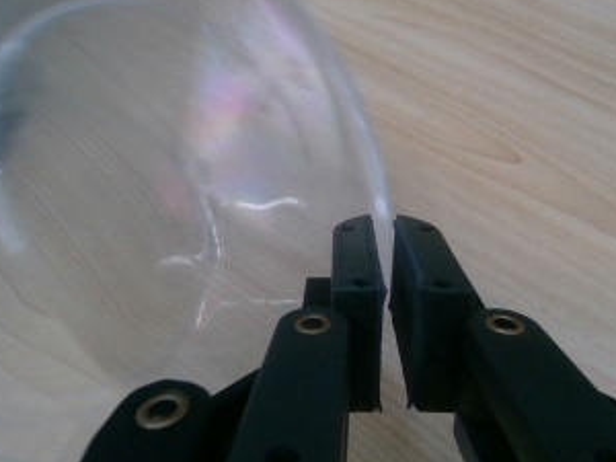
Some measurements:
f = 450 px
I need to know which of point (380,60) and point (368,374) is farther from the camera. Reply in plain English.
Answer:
For point (380,60) versus point (368,374), the deeper object is point (380,60).
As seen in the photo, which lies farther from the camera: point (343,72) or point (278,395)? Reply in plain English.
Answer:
For point (343,72) versus point (278,395), the deeper object is point (343,72).
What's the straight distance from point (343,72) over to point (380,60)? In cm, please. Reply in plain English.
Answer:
Point (343,72) and point (380,60) are 2.0 centimeters apart.
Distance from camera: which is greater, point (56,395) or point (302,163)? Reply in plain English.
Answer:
Of point (56,395) and point (302,163), the one sitting further away is point (302,163).
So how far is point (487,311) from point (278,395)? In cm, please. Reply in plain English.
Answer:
The distance separating point (487,311) and point (278,395) is roughly 3.9 centimeters.
